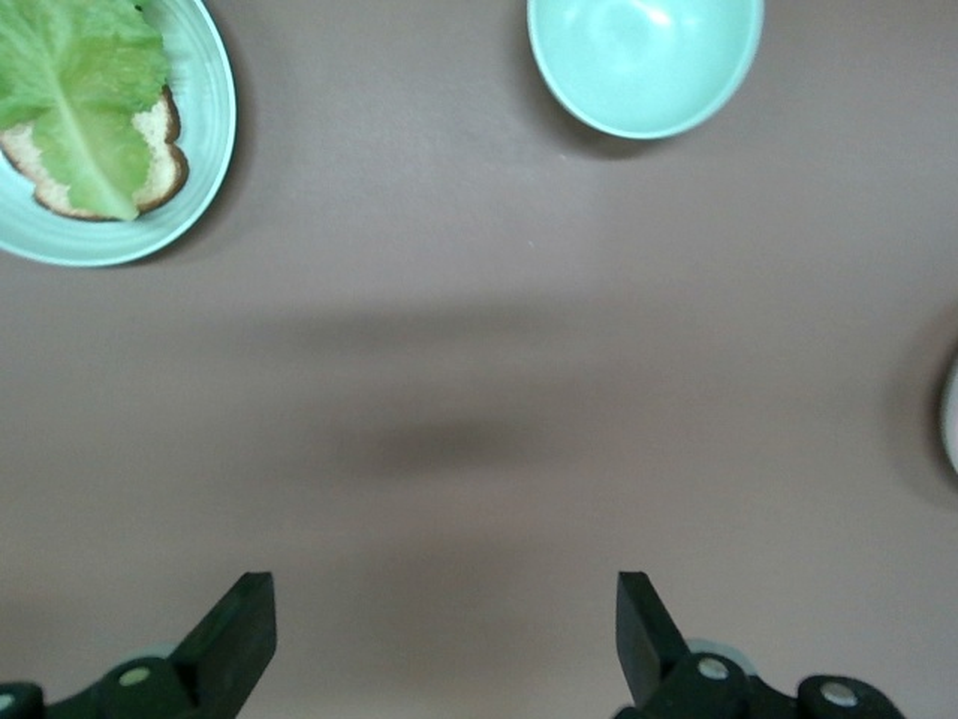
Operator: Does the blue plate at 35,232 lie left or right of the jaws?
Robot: Left
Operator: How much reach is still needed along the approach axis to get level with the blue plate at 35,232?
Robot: 206 millimetres
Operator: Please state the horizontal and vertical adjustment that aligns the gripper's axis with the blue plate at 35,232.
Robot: 270 millimetres left and 128 millimetres up
